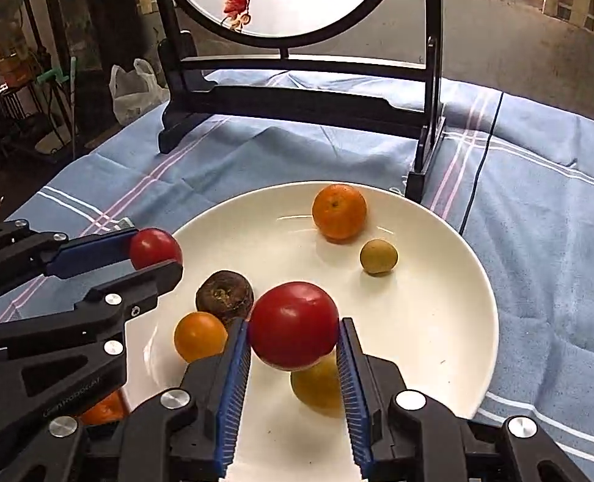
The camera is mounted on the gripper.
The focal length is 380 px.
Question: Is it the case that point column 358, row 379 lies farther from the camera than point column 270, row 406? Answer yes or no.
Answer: No

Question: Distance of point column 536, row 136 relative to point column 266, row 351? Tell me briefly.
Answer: Straight-line distance, point column 266, row 351 to point column 536, row 136: 466mm.

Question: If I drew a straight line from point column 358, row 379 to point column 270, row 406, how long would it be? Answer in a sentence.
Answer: The distance separating point column 358, row 379 and point column 270, row 406 is roughly 149mm.

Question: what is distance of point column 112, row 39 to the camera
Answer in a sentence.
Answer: The depth at point column 112, row 39 is 1249mm.

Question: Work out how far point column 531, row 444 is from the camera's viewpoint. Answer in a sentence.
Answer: In this image, the depth of point column 531, row 444 is roughly 58mm.

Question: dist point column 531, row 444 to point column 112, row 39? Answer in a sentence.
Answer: Measured in 3D, the distance from point column 531, row 444 to point column 112, row 39 is 1679mm.

